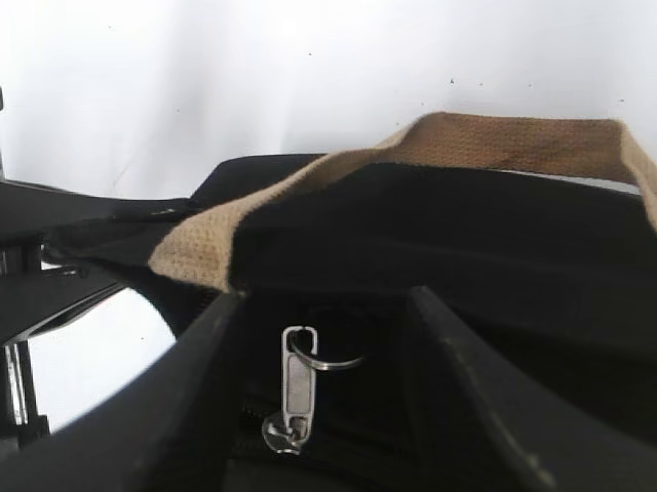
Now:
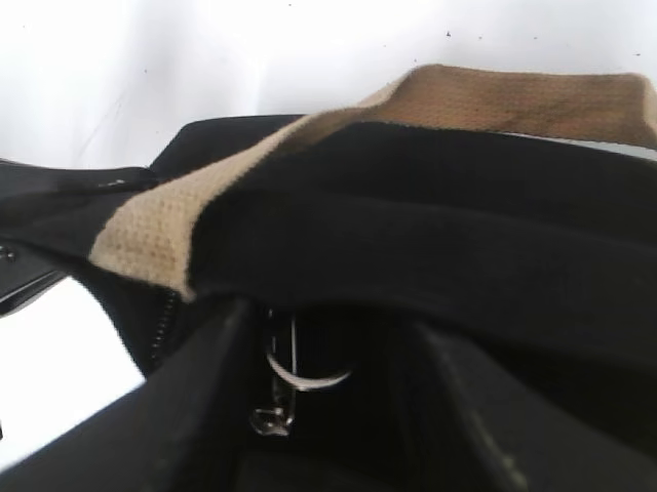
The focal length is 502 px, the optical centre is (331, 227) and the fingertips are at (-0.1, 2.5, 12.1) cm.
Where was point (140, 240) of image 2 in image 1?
[190, 248]
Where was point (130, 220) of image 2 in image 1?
[184, 234]
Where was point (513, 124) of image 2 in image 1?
[510, 162]
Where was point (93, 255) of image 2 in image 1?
[152, 261]
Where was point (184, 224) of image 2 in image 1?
[227, 230]
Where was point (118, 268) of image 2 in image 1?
[171, 270]
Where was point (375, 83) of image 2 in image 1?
[386, 124]
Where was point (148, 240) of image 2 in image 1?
[197, 247]
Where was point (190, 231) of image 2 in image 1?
[232, 234]
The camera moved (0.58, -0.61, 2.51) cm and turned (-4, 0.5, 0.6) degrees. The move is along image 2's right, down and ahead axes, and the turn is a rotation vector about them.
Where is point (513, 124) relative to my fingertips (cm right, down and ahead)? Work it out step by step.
Same point in image 1: (510, 162)
Lens distortion: small
Without the rotation = (510, 162) rotated by (4, -0.5, -0.6) degrees = (506, 124)
Shift in x = 506 - 513 = -7 px, too small to triangulate
Depth ≈ 21.4 cm
Right of the camera = (x - centre x) × depth / focal length = (513 - 331) × 21.4 / 502 = 7.8 cm
Down from the camera = (y - centre y) × depth / focal length = (124 - 227) × 21.4 / 502 = -4.4 cm
From the fingertips = (right, down, depth) - fingertips = (7.8, -4.4, 21.4) - (-0.1, 2.5, 12.1) = (7.9, -6.9, 9.3) cm
Would closing now pinch that exact spot? no
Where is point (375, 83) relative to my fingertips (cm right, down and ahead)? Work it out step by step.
Same point in image 1: (386, 124)
Lens distortion: small
Without the rotation = (386, 124) rotated by (4, -0.5, -0.6) degrees = (381, 86)
Shift in x = 381 - 375 = 6 px, too small to triangulate
Depth ≈ 27.0 cm
Right of the camera = (x - centre x) × depth / focal length = (375 - 331) × 27.0 / 502 = 2.4 cm
Down from the camera = (y - centre y) × depth / focal length = (83 - 227) × 27.0 / 502 = -7.7 cm
From the fingertips = (right, down, depth) - fingertips = (2.4, -7.7, 27.0) - (-0.1, 2.5, 12.1) = (2.5, -10.2, 14.9) cm
Would closing now pinch that exact spot? no
